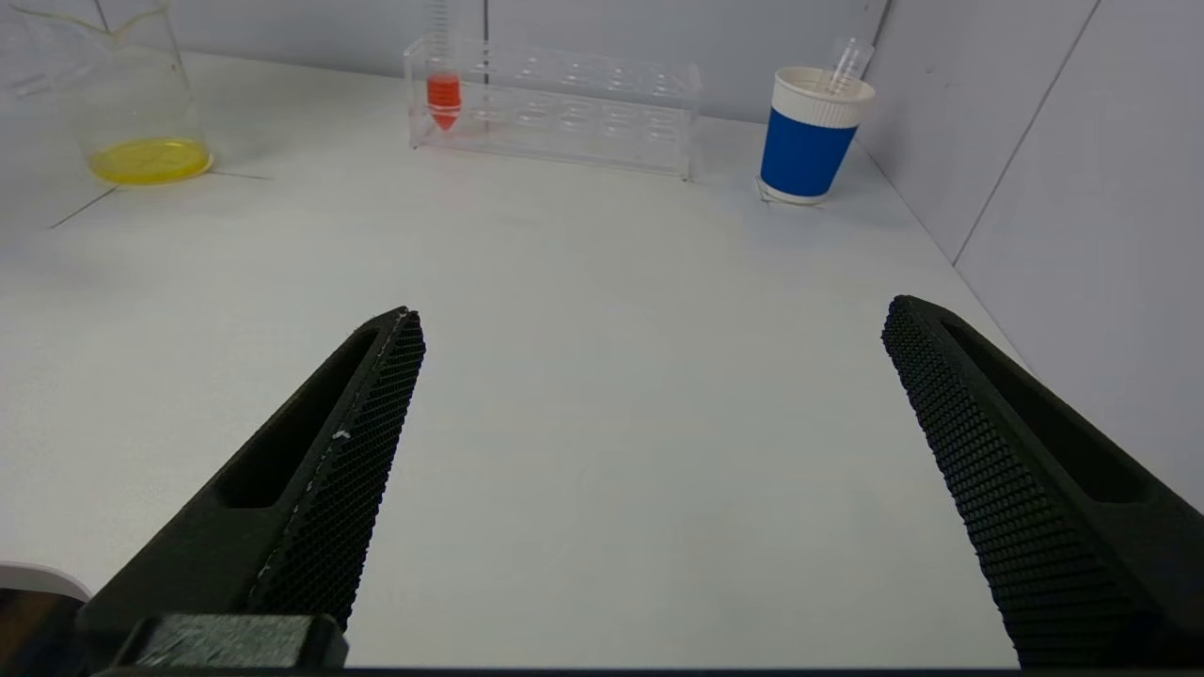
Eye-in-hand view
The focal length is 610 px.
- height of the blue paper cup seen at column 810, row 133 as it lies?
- Its top is 89 millimeters up.
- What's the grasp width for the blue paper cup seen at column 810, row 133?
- Maybe 63 millimeters.
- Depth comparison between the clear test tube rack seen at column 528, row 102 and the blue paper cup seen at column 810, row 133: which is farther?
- The clear test tube rack sits farther back.
